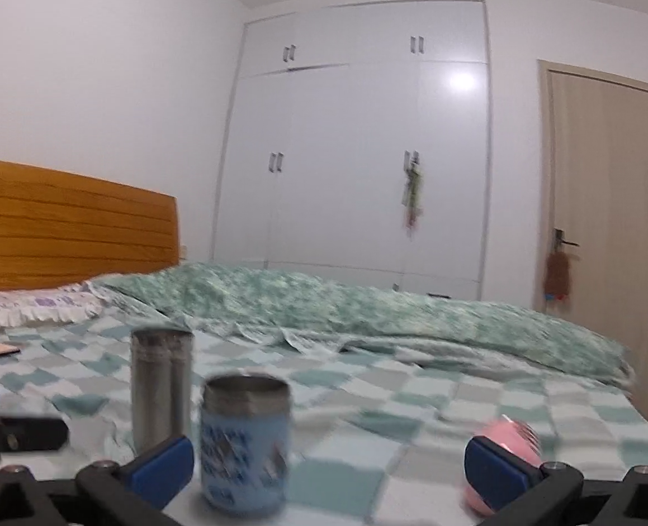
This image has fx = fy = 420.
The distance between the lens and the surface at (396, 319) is 111 cm.
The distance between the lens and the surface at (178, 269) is 160 cm.
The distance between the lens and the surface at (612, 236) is 188 cm.
